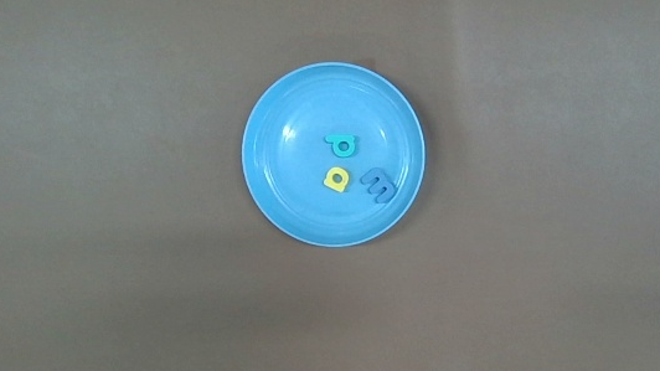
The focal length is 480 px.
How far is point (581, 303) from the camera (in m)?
0.548
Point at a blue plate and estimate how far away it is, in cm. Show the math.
Pixel: (320, 101)
Edge pixels: (333, 63), (333, 246)
Size in the image = 246 - 63 = 183 px
Real size ≈ 19.6 cm
Distance from the camera = focal length · real size / size in the image = 480 · 19.6 / 183 = 51.4 cm
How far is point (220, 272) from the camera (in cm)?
56.1
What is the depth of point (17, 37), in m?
0.539
